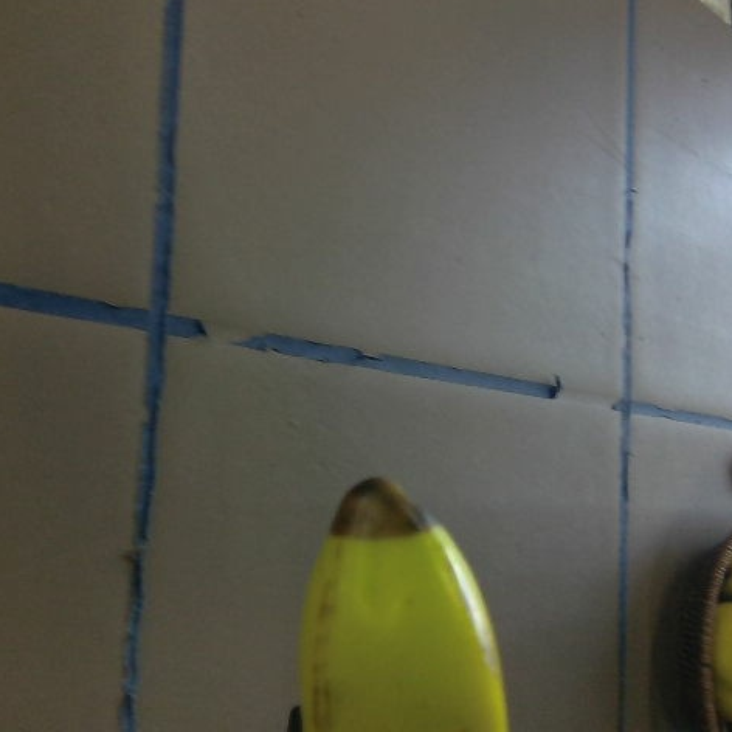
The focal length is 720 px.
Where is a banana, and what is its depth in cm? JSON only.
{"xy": [397, 642], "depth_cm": 15.6}
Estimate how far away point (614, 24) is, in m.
0.595
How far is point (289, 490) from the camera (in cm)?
39.0
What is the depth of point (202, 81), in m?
0.369
